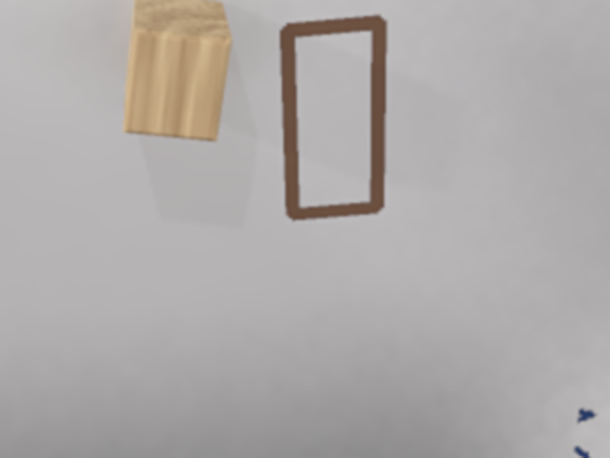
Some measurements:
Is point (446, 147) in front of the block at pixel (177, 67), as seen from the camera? No.
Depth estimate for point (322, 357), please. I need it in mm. 265
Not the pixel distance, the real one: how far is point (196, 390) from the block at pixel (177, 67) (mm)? 99
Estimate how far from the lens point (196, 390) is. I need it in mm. 265
